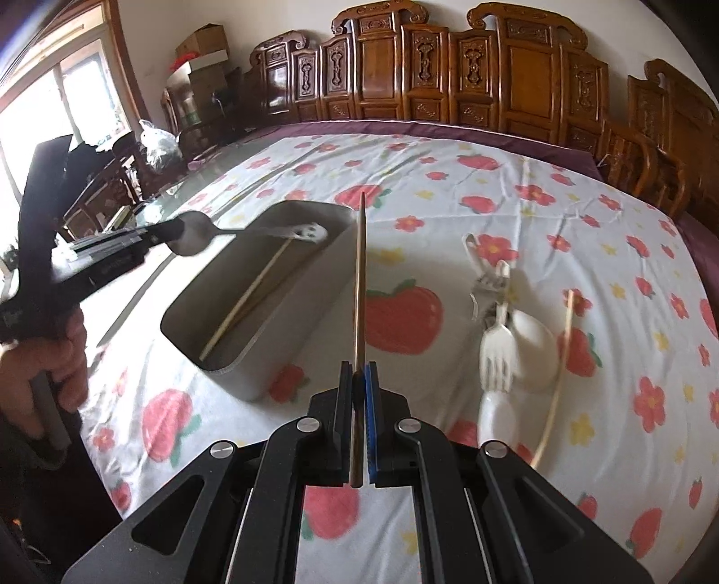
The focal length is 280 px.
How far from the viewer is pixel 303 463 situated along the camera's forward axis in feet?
0.223

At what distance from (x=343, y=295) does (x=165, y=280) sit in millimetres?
292

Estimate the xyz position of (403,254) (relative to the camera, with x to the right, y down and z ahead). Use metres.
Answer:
(0.049, -0.052, 0.293)

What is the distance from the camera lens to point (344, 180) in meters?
0.435

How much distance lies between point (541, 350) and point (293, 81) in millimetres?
1773

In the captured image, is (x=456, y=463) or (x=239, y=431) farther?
(x=239, y=431)

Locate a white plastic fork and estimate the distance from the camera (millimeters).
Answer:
(497, 354), 180 millimeters

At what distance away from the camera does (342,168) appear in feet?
1.554

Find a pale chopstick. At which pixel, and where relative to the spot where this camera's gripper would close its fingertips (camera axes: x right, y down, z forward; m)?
(246, 296), offset (-0.119, -0.043, 0.148)

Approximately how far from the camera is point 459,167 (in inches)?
16.49

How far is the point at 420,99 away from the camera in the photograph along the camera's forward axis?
0.968 meters

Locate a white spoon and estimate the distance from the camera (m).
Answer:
[535, 346], 0.174 m

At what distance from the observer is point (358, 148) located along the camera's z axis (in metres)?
0.538

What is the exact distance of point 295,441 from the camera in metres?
0.071

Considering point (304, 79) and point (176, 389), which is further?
point (304, 79)

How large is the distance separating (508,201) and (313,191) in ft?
1.002

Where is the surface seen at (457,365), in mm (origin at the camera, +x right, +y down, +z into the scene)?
(78, 48, 204)

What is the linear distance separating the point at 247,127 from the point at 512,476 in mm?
2080

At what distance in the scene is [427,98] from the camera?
950mm

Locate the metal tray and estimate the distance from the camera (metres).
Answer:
(250, 373), 0.188 metres
